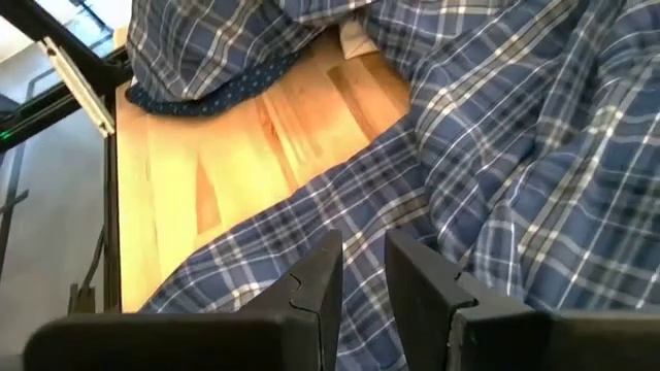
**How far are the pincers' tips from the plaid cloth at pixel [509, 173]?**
23.2 cm

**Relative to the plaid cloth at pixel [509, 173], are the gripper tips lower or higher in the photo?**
lower

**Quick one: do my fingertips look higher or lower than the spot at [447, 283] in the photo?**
higher

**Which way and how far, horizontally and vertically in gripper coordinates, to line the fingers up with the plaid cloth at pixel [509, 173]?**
14.2 cm right, then 3.5 cm down

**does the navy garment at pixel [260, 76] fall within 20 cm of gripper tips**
no

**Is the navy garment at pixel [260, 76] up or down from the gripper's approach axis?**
up

